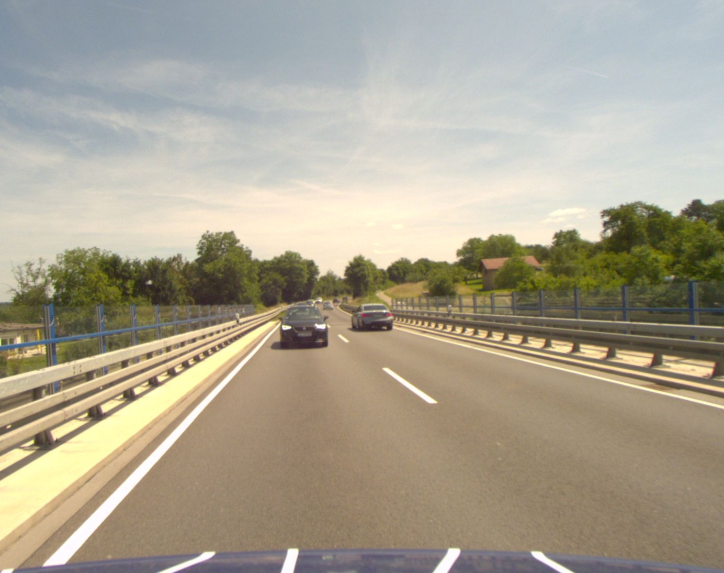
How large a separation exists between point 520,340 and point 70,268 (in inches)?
2934

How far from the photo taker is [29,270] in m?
71.1

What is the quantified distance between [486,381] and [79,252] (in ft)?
257

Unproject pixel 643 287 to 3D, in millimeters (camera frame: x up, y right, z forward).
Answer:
(-198, 24698, 47274)

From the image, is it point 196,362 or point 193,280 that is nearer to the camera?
point 196,362

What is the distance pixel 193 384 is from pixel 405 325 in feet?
64.9

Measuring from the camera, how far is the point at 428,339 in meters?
19.9

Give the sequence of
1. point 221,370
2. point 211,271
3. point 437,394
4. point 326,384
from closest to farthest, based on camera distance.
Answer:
point 437,394, point 326,384, point 221,370, point 211,271

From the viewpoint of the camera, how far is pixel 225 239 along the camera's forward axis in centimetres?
6465

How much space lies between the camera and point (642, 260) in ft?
161

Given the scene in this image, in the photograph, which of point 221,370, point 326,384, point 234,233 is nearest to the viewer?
point 326,384

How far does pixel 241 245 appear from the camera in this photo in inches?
2635

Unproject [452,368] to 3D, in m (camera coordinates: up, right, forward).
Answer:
(-1.93, 1.99, 11.48)

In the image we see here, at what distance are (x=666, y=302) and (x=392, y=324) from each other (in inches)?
1304

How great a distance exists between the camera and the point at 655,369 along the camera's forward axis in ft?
32.4

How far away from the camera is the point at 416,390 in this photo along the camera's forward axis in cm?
882

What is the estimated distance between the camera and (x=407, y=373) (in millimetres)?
10885

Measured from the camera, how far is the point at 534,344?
603 inches

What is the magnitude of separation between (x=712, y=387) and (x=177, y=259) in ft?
177

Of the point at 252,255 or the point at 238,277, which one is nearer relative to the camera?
the point at 238,277

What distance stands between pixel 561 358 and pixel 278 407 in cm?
775

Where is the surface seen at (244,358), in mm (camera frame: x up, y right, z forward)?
(-2284, -3840, 14737)

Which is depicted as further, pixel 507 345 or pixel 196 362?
pixel 507 345
